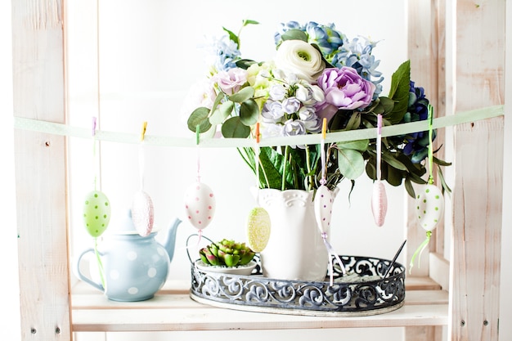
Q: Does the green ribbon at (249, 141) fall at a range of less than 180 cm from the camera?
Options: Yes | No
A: Yes
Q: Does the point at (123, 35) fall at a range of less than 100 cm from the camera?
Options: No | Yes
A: No
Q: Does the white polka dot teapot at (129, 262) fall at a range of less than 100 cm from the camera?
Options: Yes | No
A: No
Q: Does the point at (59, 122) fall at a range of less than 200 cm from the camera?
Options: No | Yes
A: Yes
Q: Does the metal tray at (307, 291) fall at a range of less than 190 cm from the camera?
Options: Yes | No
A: Yes
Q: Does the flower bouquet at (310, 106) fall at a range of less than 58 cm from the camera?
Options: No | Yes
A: No
